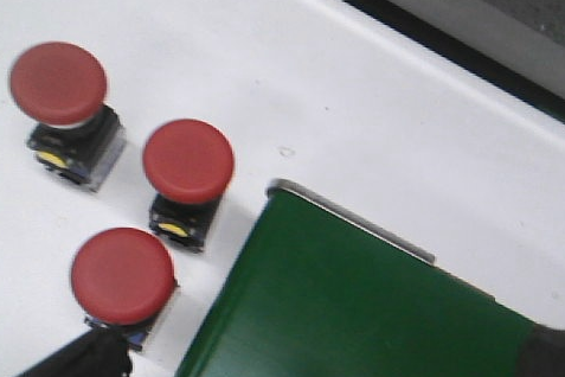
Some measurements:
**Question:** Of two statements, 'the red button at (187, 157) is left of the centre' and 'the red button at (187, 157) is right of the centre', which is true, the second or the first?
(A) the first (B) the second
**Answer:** A

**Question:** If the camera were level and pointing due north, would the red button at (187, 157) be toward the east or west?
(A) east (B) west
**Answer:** B

